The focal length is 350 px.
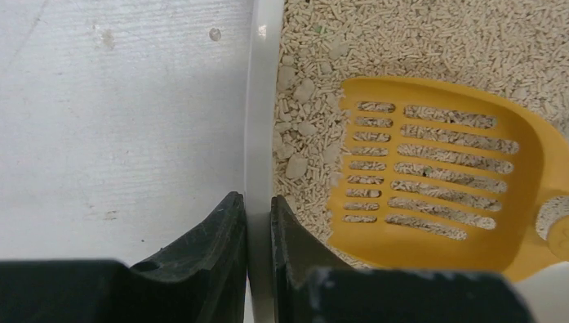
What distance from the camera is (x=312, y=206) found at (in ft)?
0.671

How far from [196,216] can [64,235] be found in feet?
0.269

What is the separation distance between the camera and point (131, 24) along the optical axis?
7.39 inches

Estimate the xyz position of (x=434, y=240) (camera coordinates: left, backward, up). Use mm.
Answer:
(-91, -217, -47)

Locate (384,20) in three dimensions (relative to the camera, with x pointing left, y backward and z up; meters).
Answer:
(-0.053, -0.188, 0.075)

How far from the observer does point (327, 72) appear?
19.0 centimetres

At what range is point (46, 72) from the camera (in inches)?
7.37

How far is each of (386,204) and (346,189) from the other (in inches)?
1.10

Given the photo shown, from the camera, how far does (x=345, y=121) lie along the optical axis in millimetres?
198

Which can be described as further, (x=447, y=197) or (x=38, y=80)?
(x=447, y=197)

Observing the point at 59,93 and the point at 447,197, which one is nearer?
the point at 59,93

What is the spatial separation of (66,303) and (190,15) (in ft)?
0.618

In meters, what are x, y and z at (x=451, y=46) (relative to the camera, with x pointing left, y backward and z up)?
(-0.093, -0.199, 0.064)

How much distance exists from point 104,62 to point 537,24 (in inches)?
9.62

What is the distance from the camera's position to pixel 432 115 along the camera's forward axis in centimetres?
20.5

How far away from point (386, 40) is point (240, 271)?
14.5cm

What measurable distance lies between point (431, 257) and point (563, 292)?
127 mm

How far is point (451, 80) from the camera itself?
0.674 ft

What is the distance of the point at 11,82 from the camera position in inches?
7.30

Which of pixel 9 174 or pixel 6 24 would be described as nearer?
pixel 6 24

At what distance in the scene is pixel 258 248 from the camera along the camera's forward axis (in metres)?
0.118
